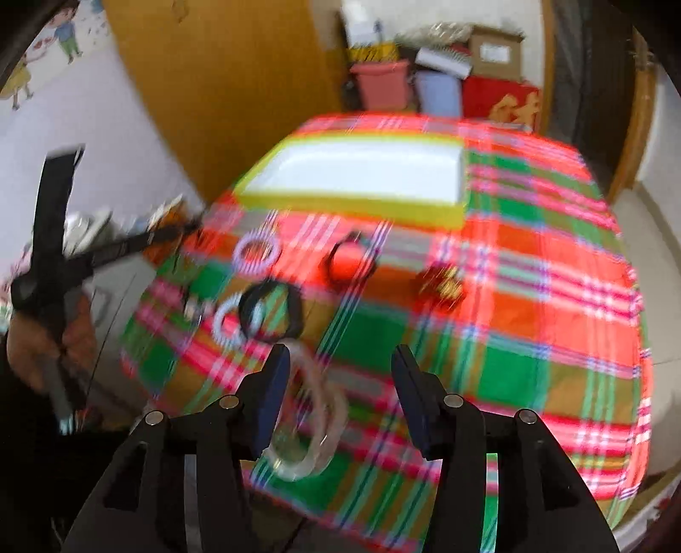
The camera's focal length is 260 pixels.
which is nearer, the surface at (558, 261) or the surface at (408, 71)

surface at (558, 261)

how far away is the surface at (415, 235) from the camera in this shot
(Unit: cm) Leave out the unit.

24.4

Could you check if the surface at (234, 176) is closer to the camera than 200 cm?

Yep.

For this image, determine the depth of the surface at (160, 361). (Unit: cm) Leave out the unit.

22.2

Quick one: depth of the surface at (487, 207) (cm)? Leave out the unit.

24.7

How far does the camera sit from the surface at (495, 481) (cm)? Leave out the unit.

11.2

